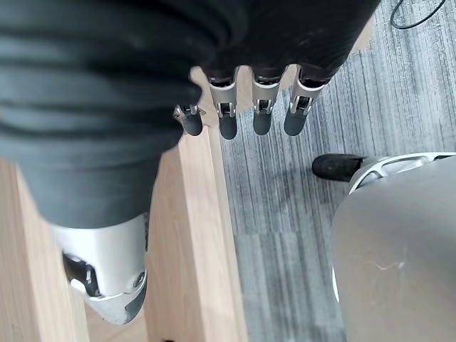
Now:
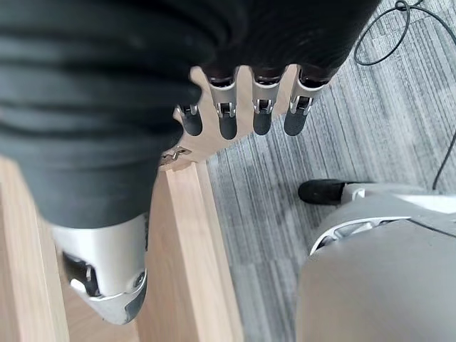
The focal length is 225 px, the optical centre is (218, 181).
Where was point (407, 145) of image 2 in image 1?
[433, 124]
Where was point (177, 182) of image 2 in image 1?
[188, 148]
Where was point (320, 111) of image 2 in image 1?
[345, 80]
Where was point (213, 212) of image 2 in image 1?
[222, 181]
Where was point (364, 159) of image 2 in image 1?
[386, 136]
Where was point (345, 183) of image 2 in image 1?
[363, 158]
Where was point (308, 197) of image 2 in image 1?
[321, 171]
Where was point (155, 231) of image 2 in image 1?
[163, 195]
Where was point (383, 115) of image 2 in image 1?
[413, 89]
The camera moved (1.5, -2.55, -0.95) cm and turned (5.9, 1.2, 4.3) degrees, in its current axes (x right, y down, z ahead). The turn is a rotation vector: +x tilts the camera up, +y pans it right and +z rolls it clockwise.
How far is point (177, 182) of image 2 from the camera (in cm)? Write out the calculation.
In image 1: (188, 148)
Lens distortion: small
Corrected for the turn = (188, 148) rotated by (-5.9, -1.2, -4.3) degrees = (182, 174)
Disparity in y = 174 - 182 = -8 px, too small to triangulate
Depth ≈ 71.2 cm
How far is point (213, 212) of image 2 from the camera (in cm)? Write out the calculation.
In image 1: (222, 181)
Lens distortion: small
Corrected for the turn = (222, 181) rotated by (-5.9, -1.2, -4.3) degrees = (218, 204)
Disparity in y = 204 - 212 = -8 px, too small to triangulate
Depth ≈ 70.4 cm
